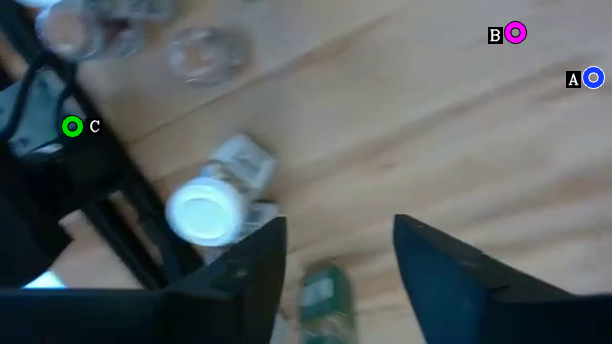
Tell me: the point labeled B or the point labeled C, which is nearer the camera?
Pretty sure it's the point labeled B.
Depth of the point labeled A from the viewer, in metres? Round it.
It's about 0.24 m away.
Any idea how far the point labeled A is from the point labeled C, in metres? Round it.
It's about 0.43 m.
